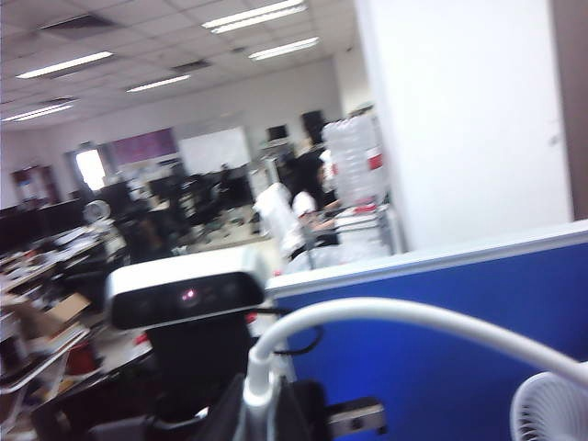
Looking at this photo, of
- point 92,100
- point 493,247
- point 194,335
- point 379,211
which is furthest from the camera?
point 92,100

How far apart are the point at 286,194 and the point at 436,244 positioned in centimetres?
139.5

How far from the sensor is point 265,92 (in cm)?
587.1

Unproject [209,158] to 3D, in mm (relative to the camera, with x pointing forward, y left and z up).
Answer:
(5761, 1245, 837)

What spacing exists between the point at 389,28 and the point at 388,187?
67.0 cm

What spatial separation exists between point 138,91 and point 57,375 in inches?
170.02

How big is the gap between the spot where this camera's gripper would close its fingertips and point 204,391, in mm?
147

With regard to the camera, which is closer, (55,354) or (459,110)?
(459,110)

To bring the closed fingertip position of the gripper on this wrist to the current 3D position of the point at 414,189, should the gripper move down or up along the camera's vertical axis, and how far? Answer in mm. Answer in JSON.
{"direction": "up", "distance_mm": 148}

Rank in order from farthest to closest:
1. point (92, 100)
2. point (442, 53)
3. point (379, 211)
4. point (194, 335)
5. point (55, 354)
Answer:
point (92, 100) > point (55, 354) > point (379, 211) > point (442, 53) > point (194, 335)

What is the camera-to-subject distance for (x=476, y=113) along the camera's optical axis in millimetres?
1481

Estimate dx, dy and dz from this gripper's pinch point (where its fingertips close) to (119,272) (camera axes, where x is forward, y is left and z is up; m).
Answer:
(0.112, 0.080, 0.011)

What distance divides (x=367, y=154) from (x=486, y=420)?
4.522 ft

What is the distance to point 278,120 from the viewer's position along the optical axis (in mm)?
5939

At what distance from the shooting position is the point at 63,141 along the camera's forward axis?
5.867 m

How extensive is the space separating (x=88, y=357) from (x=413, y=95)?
251.9cm

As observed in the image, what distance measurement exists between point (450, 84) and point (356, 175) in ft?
1.924

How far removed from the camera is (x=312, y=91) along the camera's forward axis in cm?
586.4

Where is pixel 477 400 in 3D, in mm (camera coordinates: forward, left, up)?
(635, -269, -274)

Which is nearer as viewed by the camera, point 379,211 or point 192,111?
point 379,211

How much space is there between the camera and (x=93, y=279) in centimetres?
320.1

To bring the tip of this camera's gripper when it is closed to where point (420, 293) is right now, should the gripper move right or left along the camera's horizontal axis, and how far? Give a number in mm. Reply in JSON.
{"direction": "right", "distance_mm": 182}

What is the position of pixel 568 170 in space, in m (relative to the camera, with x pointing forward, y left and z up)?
(1.471, -0.943, 0.171)

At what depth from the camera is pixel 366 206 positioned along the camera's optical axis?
1920mm

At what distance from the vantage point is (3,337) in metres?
2.470

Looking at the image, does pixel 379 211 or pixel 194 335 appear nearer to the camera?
pixel 194 335

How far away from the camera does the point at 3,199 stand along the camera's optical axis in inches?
204.63
